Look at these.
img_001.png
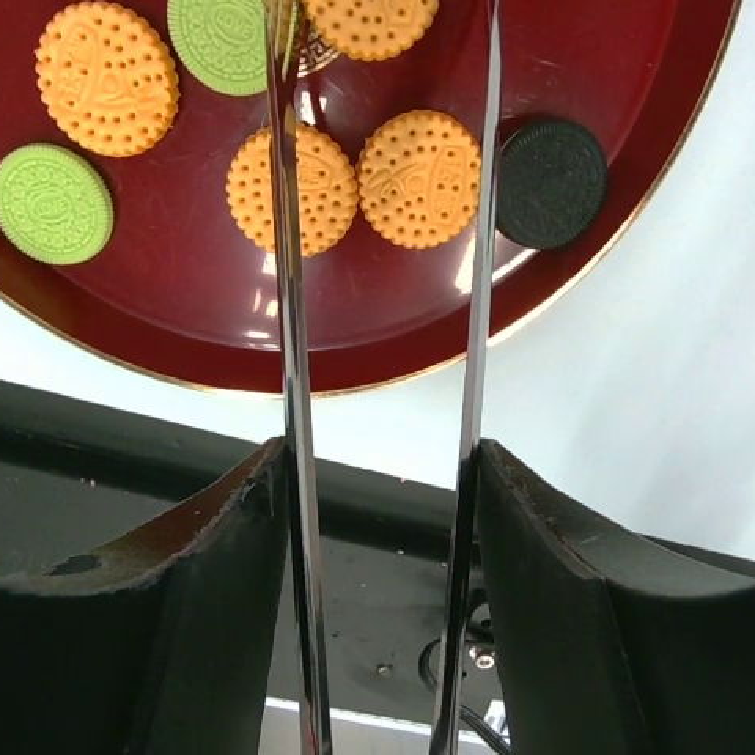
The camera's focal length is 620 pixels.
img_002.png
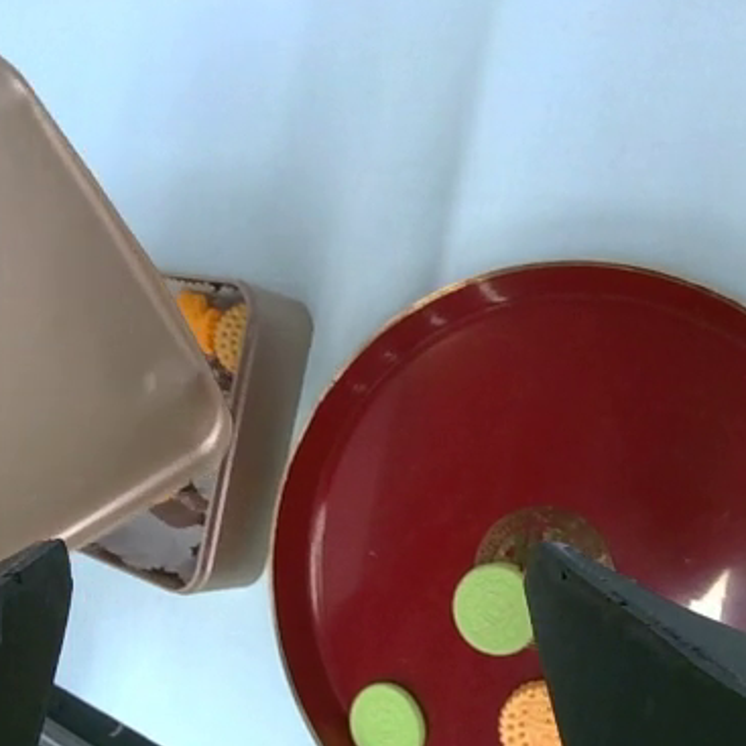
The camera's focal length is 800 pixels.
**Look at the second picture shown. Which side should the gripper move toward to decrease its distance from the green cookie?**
right

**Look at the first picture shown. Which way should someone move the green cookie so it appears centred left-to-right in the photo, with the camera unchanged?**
right

